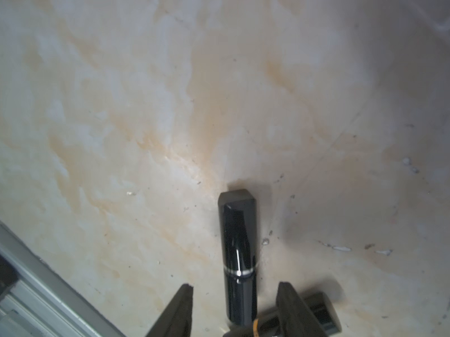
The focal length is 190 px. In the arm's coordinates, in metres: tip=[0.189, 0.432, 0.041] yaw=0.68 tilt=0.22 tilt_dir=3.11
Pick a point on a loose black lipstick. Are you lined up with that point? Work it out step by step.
Loose black lipstick: pixel (239, 254)
Where the gripper would land: (237, 276)
Offset right in the image ≈ 0.001 m
Offset up in the image ≈ 0.014 m
Image right, in the arm's axes = (cos(yaw), sin(yaw)) = (cos(0.68), sin(0.68)) = (0.778, 0.629)
Image up, in the arm's axes = (-sin(yaw), cos(yaw)) = (-0.629, 0.778)
Move = offset right × image right + offset up × image up = 0.001 × (0.778, 0.629) + 0.014 × (-0.629, 0.778) = (-0.008, 0.012) m
Goal = tip + move = (0.189, 0.432) + (-0.008, 0.012) = (0.181, 0.444) m
Distance to move = √((-0.008)² + 0.012²) = 0.014 m
Lined up (within 0.02 m)? 0.014 < 0.02, so yes
